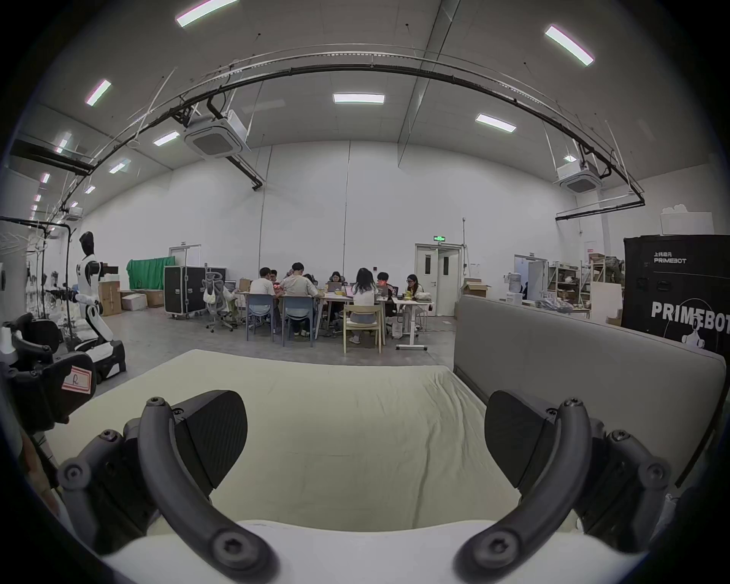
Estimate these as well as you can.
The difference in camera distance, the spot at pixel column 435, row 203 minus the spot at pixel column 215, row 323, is 2.2 m.
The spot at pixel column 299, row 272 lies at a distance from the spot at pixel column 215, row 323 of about 2.4 m.
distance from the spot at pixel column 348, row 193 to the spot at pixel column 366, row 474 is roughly 6.5 m
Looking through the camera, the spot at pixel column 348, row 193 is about 6.0 m away.
